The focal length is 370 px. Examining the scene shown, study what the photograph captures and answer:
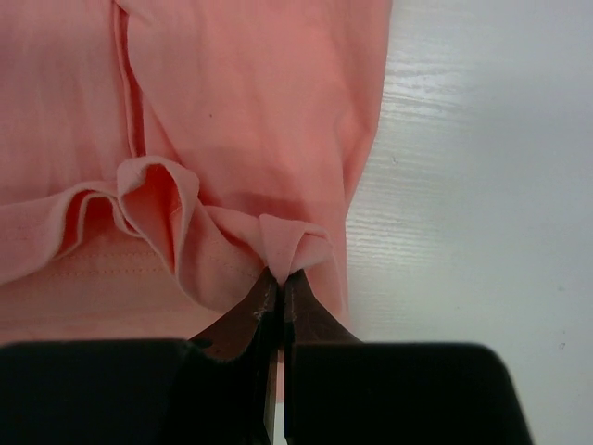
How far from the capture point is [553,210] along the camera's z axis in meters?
0.208

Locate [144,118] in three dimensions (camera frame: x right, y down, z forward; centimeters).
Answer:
(-6.9, -4.8, 16.4)

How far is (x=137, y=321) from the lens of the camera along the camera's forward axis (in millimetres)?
164

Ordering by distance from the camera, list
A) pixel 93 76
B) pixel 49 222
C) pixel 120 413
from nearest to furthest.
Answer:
1. pixel 120 413
2. pixel 49 222
3. pixel 93 76

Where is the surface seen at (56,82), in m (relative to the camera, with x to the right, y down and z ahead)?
(-0.105, -0.062, 0.157)

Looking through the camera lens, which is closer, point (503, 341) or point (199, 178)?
point (199, 178)

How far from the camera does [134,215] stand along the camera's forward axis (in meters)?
0.129

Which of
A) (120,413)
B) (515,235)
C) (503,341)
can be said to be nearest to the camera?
(120,413)

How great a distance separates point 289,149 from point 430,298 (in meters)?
0.126

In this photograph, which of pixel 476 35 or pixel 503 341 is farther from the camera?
pixel 503 341

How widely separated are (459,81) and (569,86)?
59 millimetres

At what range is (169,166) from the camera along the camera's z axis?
13.1cm

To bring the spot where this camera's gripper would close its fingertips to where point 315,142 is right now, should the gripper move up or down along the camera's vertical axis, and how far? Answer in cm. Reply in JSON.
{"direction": "up", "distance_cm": 5.8}

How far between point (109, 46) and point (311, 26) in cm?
8.7

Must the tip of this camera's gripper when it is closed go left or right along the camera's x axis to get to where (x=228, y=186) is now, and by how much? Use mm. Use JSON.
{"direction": "left", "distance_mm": 28}

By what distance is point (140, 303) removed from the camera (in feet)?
0.524

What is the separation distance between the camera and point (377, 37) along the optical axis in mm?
160

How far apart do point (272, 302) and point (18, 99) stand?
0.490 ft

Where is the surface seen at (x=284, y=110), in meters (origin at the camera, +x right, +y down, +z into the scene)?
(-0.006, -0.052, 0.166)

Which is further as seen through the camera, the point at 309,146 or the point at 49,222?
the point at 309,146

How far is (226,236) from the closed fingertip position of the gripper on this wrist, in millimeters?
29

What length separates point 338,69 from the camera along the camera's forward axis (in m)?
0.166

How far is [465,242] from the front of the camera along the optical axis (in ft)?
0.690

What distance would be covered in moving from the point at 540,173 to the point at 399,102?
0.091 meters

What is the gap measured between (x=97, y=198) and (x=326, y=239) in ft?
0.304

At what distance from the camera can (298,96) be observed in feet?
0.543

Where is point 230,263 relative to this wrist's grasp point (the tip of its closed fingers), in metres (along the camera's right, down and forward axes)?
(-0.022, -0.004, -0.003)
